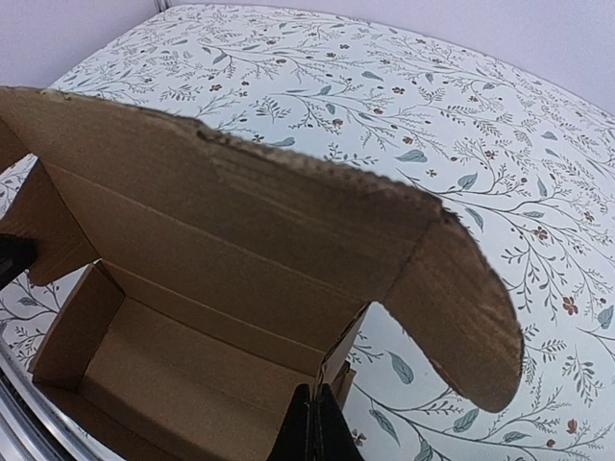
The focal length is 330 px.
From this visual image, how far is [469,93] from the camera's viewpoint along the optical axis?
1.274 ft

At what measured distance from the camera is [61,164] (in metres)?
0.109

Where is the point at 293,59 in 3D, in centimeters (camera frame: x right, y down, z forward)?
(-2.2, -24.5, 43.0)

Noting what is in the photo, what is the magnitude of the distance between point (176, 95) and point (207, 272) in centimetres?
35.1

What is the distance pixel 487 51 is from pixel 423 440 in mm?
596

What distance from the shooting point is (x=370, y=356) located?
0.207 m

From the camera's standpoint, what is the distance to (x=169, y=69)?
0.431 metres

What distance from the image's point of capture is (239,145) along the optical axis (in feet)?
0.215

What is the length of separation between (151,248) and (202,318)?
0.226 ft

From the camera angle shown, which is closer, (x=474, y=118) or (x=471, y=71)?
(x=474, y=118)

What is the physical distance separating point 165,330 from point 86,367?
0.238ft

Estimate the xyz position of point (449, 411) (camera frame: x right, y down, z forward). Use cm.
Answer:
(9.4, 12.3, 18.2)

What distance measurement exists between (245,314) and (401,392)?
121 millimetres

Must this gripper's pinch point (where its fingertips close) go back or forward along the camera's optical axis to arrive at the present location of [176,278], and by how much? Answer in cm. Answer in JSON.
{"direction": "forward", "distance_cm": 5.5}

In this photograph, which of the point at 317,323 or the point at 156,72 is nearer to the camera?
the point at 317,323

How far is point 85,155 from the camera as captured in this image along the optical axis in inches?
3.75

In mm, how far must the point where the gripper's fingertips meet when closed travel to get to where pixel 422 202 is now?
70

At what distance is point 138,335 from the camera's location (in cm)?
20.8

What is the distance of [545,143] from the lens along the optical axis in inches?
13.23

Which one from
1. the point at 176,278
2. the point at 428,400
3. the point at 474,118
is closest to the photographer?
the point at 176,278

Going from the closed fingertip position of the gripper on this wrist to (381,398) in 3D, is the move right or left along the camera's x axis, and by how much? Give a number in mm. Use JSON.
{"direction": "right", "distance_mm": 46}

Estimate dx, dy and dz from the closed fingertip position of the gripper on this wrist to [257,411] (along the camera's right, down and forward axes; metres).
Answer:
(-0.034, 0.063, 0.091)

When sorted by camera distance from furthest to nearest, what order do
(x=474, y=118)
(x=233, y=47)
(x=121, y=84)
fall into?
(x=233, y=47)
(x=121, y=84)
(x=474, y=118)

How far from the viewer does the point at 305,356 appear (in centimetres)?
16.8

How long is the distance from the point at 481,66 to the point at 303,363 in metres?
0.519

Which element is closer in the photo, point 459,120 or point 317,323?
point 317,323

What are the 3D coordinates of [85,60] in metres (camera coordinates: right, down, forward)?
(-0.461, -0.345, 0.503)
